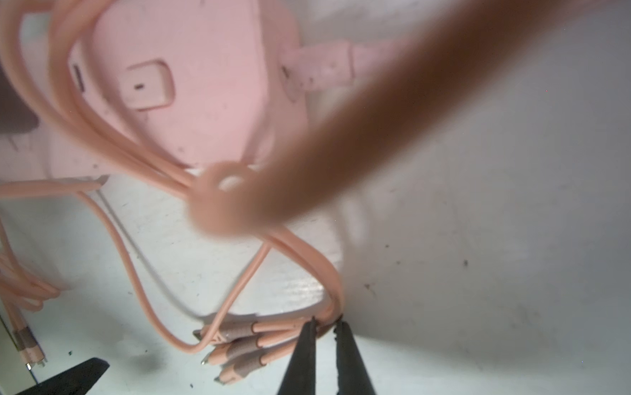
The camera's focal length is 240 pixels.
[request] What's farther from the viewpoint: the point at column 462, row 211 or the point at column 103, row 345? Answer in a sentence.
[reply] Of the point at column 462, row 211 and the point at column 103, row 345, the one with the larger depth is the point at column 103, row 345.
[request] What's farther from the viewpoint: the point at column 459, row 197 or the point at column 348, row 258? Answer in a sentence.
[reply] Of the point at column 459, row 197 and the point at column 348, row 258, the one with the larger depth is the point at column 348, row 258.
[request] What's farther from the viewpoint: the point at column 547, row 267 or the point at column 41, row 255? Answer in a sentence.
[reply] Of the point at column 547, row 267 and the point at column 41, row 255, the one with the larger depth is the point at column 41, row 255.
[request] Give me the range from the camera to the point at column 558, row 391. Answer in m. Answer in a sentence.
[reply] From where the picture was taken, the point at column 558, row 391 is about 0.077 meters away.
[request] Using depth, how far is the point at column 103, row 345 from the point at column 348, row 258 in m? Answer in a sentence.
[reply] The estimated distance from the point at column 348, row 258 to the point at column 103, row 345 is 0.209 meters.
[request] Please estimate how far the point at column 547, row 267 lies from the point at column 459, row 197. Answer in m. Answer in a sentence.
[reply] The straight-line distance between the point at column 547, row 267 and the point at column 459, row 197 is 0.032 meters.
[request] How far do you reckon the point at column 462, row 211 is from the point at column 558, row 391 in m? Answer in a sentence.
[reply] The estimated distance from the point at column 558, row 391 to the point at column 462, row 211 is 0.067 meters.
